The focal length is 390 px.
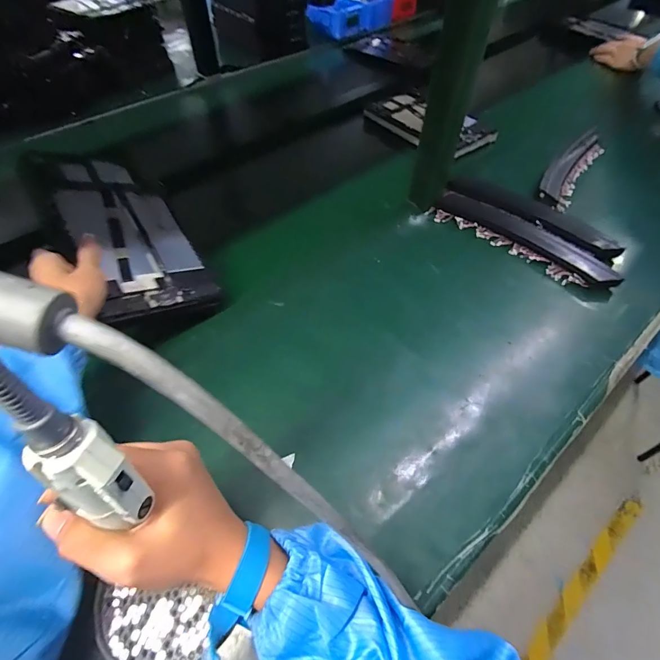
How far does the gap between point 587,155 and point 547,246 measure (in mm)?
296

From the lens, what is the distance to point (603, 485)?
1067 millimetres

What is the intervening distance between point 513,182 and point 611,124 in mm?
519

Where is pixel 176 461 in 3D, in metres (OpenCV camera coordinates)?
(-0.097, 0.083, 0.244)

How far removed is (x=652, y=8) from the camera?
1413 mm

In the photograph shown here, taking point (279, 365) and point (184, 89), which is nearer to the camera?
point (279, 365)

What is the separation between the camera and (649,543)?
1.009 metres

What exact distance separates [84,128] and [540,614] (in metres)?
1.492

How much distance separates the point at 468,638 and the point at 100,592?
11.46 inches

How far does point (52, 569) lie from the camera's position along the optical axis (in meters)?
0.272

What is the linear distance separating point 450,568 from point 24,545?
33.1cm

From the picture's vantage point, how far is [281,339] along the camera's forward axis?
1.633 ft

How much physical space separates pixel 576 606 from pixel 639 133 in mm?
1113

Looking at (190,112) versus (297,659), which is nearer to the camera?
(297,659)

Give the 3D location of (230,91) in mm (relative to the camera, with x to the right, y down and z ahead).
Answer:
(-262, -625, 1011)

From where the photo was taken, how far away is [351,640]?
0.251m

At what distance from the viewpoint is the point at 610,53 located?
1.011 m

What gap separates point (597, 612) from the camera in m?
1.009

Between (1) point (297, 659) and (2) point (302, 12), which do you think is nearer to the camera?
(1) point (297, 659)

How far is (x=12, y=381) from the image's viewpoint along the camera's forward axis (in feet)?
0.482

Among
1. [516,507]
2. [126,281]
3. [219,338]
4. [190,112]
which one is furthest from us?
[190,112]

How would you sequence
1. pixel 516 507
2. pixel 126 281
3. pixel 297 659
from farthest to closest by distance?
pixel 126 281, pixel 516 507, pixel 297 659

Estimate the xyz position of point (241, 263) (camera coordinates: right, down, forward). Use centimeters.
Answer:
(-12.6, -9.5, 55.1)
